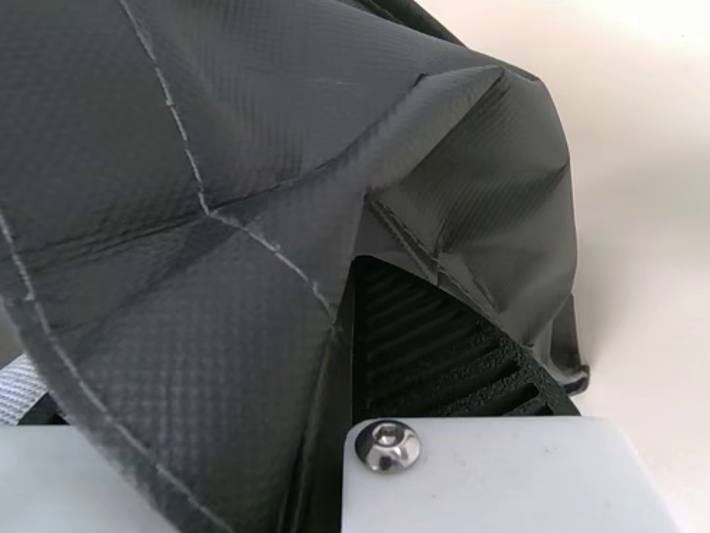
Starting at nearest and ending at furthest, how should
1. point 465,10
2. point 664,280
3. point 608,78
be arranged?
1. point 664,280
2. point 608,78
3. point 465,10

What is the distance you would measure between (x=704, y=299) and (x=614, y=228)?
2.81 inches

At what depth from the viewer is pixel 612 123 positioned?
16.10 inches

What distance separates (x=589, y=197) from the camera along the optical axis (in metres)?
0.40

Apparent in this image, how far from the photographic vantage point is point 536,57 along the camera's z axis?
1.503 ft

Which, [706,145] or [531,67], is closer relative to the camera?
[706,145]

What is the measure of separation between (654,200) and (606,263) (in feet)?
0.18

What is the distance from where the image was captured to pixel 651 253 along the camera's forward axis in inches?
14.40

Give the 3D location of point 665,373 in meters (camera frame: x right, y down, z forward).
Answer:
(0.186, 0.064, 0.339)

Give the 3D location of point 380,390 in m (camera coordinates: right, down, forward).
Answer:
(0.004, 0.018, 0.084)

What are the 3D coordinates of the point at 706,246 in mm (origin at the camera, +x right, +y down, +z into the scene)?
(222, -13, 353)

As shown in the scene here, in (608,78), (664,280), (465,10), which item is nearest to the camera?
(664,280)

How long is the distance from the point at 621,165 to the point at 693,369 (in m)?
0.15

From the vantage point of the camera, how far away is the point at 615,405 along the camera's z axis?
0.34 metres

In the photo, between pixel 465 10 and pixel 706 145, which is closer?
pixel 706 145

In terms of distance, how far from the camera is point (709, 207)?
0.36 m

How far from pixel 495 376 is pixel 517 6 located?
0.48m

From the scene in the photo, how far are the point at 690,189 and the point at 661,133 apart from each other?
0.159ft

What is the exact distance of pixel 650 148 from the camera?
1.280 feet

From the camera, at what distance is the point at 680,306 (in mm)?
347

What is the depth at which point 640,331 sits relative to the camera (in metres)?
0.35

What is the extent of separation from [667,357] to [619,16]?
0.27m
